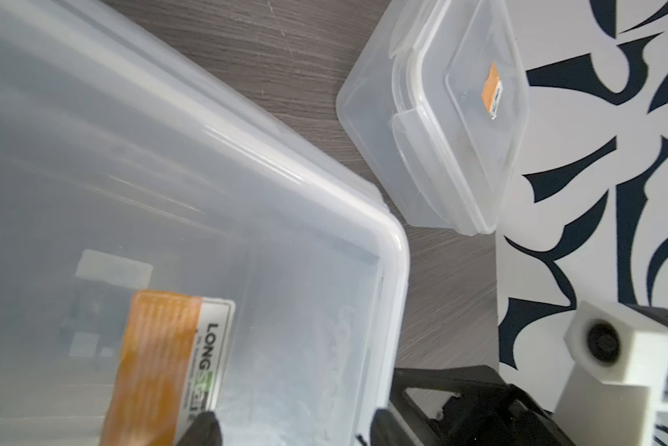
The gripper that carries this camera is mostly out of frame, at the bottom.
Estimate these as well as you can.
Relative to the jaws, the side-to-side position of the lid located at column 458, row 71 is 12.4 cm right.
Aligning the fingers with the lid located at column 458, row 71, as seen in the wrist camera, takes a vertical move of 7.8 cm up.
